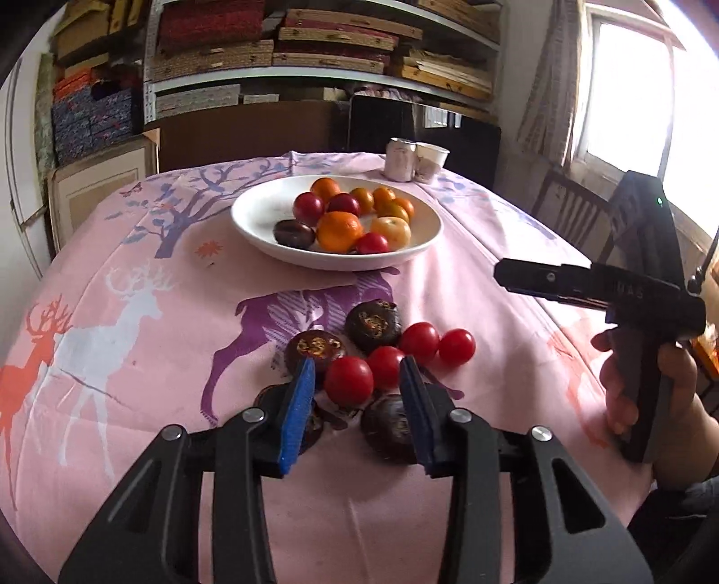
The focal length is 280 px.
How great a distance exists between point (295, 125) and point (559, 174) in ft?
3.644

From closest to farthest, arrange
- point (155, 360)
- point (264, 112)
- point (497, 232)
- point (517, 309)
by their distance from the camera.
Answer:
point (155, 360) → point (517, 309) → point (497, 232) → point (264, 112)

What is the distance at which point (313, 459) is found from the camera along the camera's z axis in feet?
0.447

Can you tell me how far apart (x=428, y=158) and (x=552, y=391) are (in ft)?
1.679

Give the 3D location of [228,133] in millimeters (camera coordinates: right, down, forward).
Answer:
(-557, -707, 962)

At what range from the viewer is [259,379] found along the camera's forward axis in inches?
6.85

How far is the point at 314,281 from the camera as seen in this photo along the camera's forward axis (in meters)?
0.260

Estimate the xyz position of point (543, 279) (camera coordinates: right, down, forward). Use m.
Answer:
(0.115, -0.010, 0.142)

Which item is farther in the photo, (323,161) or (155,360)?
(323,161)

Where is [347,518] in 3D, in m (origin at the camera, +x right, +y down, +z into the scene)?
(-0.004, 0.117, 0.110)

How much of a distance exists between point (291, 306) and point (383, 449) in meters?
0.140

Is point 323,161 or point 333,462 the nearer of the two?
point 333,462

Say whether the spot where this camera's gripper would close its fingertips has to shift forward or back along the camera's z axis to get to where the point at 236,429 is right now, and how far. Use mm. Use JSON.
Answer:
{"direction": "back", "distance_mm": 63}

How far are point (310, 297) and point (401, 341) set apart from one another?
0.093m

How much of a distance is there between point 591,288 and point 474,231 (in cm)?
30.4

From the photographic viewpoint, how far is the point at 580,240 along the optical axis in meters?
0.733

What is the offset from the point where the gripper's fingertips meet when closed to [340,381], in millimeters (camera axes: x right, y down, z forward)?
(-8, 12, 16)

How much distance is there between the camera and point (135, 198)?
40.0cm

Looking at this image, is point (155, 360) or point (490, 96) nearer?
point (155, 360)

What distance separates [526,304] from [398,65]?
4.542ft

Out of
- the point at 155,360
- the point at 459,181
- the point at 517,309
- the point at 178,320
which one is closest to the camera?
the point at 155,360

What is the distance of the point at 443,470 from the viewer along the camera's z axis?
63mm

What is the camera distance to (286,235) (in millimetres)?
250

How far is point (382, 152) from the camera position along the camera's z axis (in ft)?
3.890

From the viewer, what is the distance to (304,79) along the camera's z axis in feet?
3.341

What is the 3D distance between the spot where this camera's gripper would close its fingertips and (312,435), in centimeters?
4.7

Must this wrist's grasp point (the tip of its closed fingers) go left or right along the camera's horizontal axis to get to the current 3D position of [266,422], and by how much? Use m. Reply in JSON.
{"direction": "left", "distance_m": 0.027}
